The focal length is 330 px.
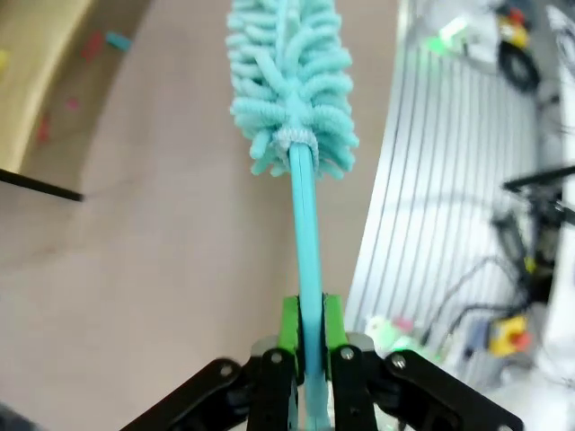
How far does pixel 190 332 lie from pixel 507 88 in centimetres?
88.8

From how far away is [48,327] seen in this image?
367mm

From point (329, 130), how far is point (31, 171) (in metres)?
0.476

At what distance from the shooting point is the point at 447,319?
1.961ft

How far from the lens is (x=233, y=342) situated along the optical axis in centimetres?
40.9

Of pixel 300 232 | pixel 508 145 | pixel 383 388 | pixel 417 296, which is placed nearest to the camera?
pixel 383 388

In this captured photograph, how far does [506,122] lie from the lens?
658mm

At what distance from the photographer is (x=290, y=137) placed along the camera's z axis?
0.442 feet

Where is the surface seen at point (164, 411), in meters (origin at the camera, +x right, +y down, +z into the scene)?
(-0.038, 0.056, 0.080)

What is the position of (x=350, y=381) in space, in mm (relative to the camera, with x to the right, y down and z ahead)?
(17, 48, 89)

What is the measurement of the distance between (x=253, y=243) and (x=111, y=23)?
0.432m

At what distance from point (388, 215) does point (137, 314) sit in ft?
1.517

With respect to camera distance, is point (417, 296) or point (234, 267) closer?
point (234, 267)

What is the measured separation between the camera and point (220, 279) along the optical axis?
41.2cm

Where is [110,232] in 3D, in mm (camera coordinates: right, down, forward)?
(-245, 14, 393)

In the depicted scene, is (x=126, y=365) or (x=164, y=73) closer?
(x=126, y=365)

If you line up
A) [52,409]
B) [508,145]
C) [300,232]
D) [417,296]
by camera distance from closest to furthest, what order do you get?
[300,232], [52,409], [417,296], [508,145]

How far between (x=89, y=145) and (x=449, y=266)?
678mm

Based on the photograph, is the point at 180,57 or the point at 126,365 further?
the point at 180,57

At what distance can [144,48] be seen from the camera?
1.355 feet

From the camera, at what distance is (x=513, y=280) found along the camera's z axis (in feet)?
2.076

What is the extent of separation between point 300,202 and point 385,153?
518 millimetres

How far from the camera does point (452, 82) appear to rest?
2.103 feet
